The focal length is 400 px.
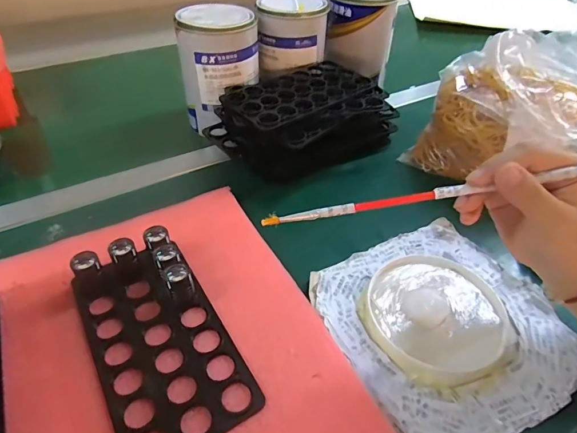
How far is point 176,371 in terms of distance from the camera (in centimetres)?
31.0

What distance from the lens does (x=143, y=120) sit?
32.28 inches

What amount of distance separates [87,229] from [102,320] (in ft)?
0.48

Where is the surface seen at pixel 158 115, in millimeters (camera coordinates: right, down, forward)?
(-272, -210, 827)

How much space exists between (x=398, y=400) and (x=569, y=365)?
151 millimetres

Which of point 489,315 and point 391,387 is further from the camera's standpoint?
point 489,315

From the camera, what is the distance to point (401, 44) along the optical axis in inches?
39.89

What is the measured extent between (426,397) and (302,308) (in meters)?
0.12

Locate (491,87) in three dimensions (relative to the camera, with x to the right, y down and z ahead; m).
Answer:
(0.233, -0.148, 0.455)

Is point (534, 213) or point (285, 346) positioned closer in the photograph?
point (534, 213)

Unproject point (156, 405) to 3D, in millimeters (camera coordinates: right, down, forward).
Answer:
(-97, 138, 290)

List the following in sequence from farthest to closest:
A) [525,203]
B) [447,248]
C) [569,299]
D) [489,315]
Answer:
[447,248] > [489,315] > [569,299] > [525,203]

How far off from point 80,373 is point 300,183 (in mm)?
302

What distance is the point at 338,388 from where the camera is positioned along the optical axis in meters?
0.30

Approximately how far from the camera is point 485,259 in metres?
0.41

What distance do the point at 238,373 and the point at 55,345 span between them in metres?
0.15

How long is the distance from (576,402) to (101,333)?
383mm

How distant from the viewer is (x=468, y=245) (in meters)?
0.42

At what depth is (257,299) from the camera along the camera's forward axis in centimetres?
36.3

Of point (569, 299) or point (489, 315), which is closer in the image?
point (569, 299)

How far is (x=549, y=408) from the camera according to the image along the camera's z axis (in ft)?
1.00

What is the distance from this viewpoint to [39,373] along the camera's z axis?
30.5 cm

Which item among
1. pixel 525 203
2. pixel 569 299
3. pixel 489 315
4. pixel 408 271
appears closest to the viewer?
pixel 525 203
